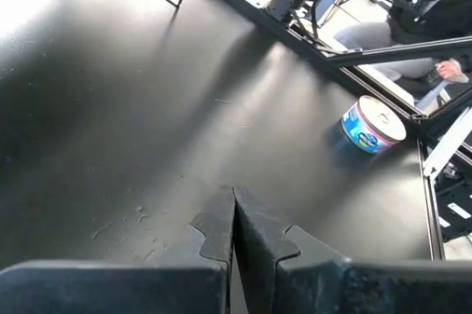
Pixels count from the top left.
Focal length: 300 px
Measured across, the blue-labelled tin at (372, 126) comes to seventy-six millimetres.
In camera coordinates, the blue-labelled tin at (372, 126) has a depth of four hundred twenty-seven millimetres.
